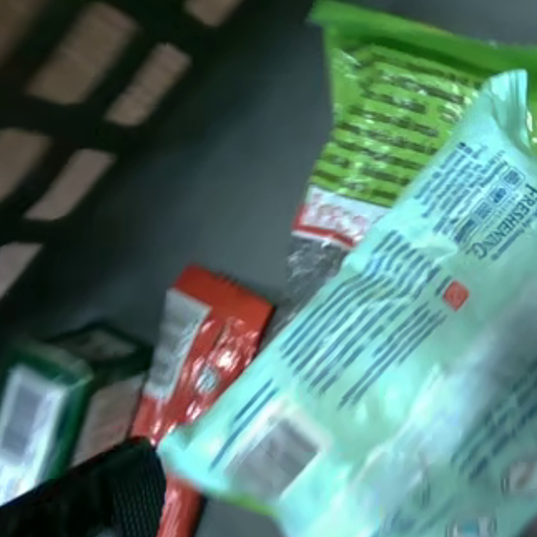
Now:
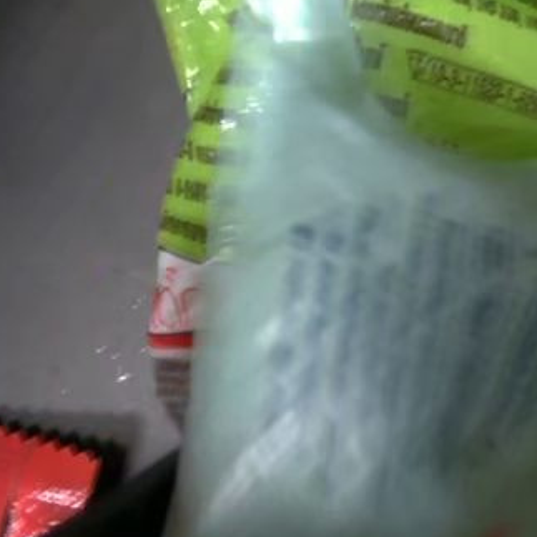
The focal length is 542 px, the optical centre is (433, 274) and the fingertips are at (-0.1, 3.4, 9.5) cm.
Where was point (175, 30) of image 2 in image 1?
[335, 85]
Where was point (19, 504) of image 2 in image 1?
[230, 321]
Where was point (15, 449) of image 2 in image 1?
[232, 293]
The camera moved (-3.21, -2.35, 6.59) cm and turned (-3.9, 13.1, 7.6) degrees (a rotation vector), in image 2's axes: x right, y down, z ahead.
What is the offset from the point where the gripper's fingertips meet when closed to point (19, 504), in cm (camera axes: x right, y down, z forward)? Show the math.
Same point in image 1: (230, 321)
Lens distortion: small
Corrected for the turn = (230, 321) rotated by (3.9, -13.1, -7.6) degrees = (81, 326)
Disparity in y = 326 − 504 = -178 px
Pixels from centre = 326 − 274 = 52 px
Depth = (focal length × move down − pixels from centre × move ahead) / disparity = (542 × (-2.35) − 52 × 6.59) / (-178) = (-1273.7 − 342.68) / (-178) = -1616.38 / (-178) = 9.1 cm
Right of the camera = (x − centre x) × depth / focal length = (19 − 433) × 9.1 / 542 = -7.0 cm
Down from the camera = (y − centre y) × depth / focal length = (504 − 274) × 9.1 / 542 = 3.9 cm
Offset = (right, down, depth) − fingertips = (-7.0, 3.9, 9.1) − (-0.1, 3.4, 9.5) = (-6.9, 0.5, -0.4) cm
Between the fingers? no
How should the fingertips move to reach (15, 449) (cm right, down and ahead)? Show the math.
Same point in image 1: (232, 293)
Lens distortion: small
Corrected for the turn = (232, 293) rotated by (3.9, -13.1, -7.6) degrees = (78, 295)
Disparity in y = 295 − 449 = -154 px
Pixels from centre = 295 − 274 = 21 px
Depth = (focal length × move down − pixels from centre × move ahead) / disparity = (542 × (-2.35) − 21 × 6.59) / (-154) = (-1273.7 − 138.39) / (-154) = -1412.09 / (-154) = 9.2 cm
Right of the camera = (x − centre x) × depth / focal length = (15 − 433) × 9.2 / 542 = -7.1 cm
Down from the camera = (y − centre y) × depth / focal length = (449 − 274) × 9.2 / 542 = 3.0 cm
Offset = (right, down, depth) − fingertips = (-7.1, 3.0, 9.2) − (-0.1, 3.4, 9.5) = (-7.0, -0.4, -0.3) cm
Between the fingers? no
